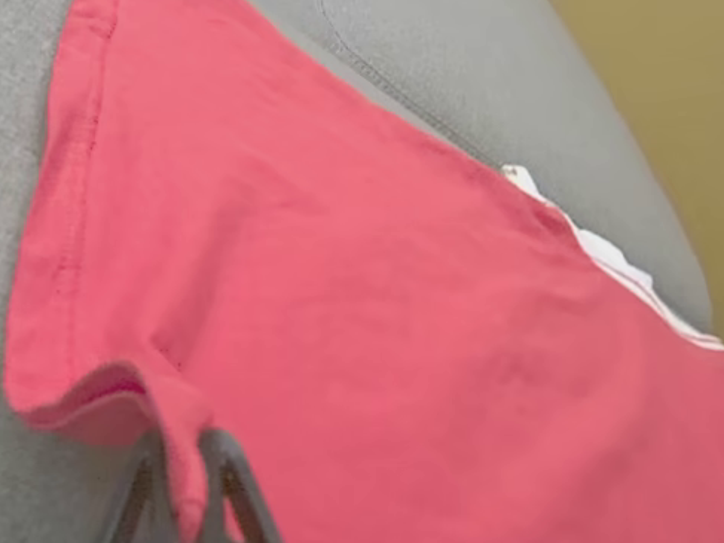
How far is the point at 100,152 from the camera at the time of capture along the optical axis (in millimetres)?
206

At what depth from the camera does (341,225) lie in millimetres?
271

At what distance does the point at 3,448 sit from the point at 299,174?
0.165 metres

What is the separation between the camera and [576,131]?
800 millimetres

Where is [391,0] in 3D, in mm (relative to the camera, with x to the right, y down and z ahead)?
(20, -236, 708)

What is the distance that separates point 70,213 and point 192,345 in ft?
0.155

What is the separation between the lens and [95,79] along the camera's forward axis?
227 mm

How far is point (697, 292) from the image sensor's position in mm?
836

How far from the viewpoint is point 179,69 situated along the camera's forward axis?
26.9 centimetres

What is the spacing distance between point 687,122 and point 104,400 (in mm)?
1136

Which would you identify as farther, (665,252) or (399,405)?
(665,252)

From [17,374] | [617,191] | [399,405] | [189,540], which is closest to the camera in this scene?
[189,540]

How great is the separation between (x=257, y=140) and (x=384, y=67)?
38.4 centimetres

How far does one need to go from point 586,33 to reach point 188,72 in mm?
1337

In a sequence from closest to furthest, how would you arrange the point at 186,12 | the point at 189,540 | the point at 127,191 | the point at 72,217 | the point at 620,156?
1. the point at 189,540
2. the point at 72,217
3. the point at 127,191
4. the point at 186,12
5. the point at 620,156

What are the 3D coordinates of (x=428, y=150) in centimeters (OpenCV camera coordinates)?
(3.0, -5.7, 38.3)

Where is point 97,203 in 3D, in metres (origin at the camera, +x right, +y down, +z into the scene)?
(-0.071, -0.020, 0.193)

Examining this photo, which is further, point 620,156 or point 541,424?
point 620,156

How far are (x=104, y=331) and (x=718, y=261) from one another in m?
0.911

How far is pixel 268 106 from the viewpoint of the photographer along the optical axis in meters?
0.297

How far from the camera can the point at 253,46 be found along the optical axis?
32.4 centimetres

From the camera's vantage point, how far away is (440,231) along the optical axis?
1.062 feet

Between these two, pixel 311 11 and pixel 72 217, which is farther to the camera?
pixel 311 11
